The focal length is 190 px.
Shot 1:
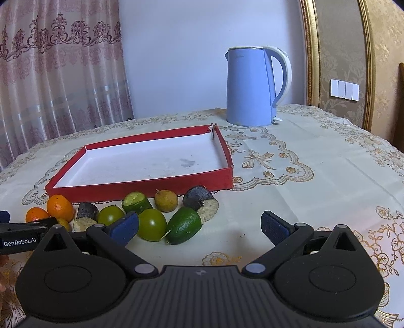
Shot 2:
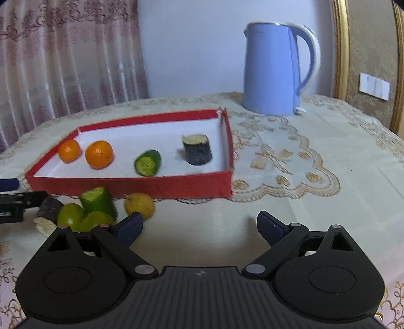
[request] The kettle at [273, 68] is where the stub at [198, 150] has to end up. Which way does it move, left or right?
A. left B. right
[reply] B. right
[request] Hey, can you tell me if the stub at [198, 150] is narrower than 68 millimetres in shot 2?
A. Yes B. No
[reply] A. Yes
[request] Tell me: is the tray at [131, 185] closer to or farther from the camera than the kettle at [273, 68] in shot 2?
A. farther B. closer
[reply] B. closer
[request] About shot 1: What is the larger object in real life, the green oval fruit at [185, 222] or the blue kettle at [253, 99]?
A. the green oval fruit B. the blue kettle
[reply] B. the blue kettle
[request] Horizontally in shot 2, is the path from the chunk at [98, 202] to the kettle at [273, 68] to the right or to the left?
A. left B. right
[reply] B. right
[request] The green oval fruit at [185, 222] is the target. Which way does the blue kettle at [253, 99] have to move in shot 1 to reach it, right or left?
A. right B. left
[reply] B. left
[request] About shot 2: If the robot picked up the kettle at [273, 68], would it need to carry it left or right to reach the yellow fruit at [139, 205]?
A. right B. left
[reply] B. left
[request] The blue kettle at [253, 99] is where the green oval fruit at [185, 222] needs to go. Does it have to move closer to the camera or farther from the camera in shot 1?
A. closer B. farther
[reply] B. farther
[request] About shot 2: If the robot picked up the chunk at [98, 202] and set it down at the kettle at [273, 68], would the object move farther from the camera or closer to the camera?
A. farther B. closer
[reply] A. farther
